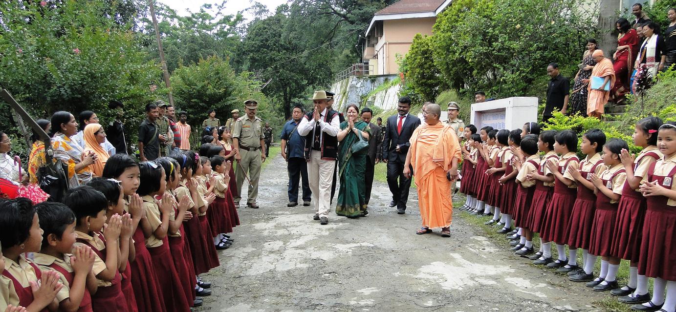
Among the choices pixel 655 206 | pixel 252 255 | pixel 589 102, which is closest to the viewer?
pixel 655 206

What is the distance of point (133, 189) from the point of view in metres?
3.03

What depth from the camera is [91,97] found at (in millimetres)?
7508

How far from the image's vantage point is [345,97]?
1417 inches

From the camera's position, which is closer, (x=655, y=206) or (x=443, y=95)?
(x=655, y=206)

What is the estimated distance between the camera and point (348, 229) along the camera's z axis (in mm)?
6570

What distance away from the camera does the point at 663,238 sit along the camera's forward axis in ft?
11.0

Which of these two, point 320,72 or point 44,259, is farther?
point 320,72

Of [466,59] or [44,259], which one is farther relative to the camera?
[466,59]

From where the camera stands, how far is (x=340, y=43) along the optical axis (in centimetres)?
4262

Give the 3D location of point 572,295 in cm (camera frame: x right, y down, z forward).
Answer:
(203, 121, 392)

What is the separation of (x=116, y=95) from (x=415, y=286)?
631cm

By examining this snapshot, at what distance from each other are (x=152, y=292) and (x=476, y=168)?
578 centimetres

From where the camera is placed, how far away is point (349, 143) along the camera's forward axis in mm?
7668

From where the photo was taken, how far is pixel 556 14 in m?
10.4

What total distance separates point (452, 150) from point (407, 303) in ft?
9.36

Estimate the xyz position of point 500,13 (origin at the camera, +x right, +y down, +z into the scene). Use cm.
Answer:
(379, -331, 1054)

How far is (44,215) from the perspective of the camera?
2.12 metres

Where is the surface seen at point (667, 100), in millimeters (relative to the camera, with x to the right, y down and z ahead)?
(4907, -823, 6746)

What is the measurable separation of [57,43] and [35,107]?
1.09m

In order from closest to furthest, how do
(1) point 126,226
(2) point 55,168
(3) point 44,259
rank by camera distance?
1. (3) point 44,259
2. (1) point 126,226
3. (2) point 55,168

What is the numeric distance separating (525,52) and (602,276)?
7515 millimetres

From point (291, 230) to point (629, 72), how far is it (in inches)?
283
